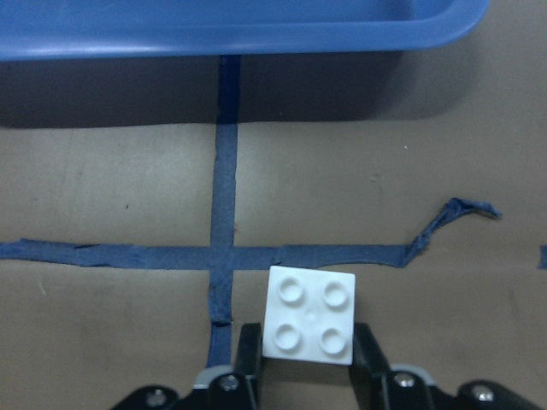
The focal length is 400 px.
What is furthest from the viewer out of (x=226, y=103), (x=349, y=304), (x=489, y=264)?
(x=226, y=103)

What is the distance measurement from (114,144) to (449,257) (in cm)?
15.9

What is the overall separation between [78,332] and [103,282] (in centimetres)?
2.2

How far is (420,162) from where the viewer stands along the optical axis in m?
0.182

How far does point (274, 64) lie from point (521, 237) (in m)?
0.139

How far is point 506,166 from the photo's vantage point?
18.1 cm

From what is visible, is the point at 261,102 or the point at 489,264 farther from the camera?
the point at 261,102

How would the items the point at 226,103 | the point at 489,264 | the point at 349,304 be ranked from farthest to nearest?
the point at 226,103, the point at 489,264, the point at 349,304

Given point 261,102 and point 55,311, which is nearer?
point 55,311

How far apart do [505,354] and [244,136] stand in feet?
0.472

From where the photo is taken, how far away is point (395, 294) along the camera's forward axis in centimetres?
16.5

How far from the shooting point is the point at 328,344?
0.462ft

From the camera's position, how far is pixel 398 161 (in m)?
0.182

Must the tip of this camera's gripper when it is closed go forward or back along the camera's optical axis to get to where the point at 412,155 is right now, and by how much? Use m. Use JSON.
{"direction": "forward", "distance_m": 0.023}

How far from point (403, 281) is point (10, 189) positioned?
17.9 centimetres

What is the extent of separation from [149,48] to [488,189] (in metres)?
0.158

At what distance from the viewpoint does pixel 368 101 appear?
19.0cm

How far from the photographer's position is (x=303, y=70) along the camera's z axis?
0.195 m

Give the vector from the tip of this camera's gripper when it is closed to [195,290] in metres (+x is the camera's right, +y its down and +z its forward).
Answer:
(-0.046, -0.023, 0.006)

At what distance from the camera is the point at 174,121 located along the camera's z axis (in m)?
0.187

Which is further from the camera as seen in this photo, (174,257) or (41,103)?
(41,103)

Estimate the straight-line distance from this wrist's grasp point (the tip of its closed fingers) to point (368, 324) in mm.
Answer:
28

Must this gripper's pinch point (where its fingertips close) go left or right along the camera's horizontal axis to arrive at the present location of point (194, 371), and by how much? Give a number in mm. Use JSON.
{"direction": "left", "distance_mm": 44}

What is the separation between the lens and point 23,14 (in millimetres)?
204

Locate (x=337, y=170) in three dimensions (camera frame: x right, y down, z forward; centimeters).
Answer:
(2.7, -1.5, 18.0)

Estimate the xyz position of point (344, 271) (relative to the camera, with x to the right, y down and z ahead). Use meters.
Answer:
(0.028, 0.029, 0.168)

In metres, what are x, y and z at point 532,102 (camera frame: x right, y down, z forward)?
(0.123, -0.048, 0.191)
